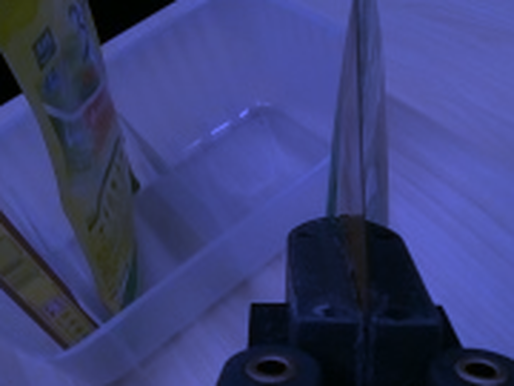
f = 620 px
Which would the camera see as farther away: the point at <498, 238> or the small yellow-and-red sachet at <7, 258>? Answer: The point at <498, 238>.
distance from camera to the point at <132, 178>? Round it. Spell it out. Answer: Forty-three centimetres.
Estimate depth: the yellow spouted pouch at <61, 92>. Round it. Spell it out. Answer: Twenty-five centimetres.
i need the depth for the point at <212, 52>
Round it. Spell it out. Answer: Forty-three centimetres.
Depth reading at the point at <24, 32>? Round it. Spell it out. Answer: Twenty-three centimetres.
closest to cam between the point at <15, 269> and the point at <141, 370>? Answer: The point at <15, 269>.
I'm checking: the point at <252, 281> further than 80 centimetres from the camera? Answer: No.
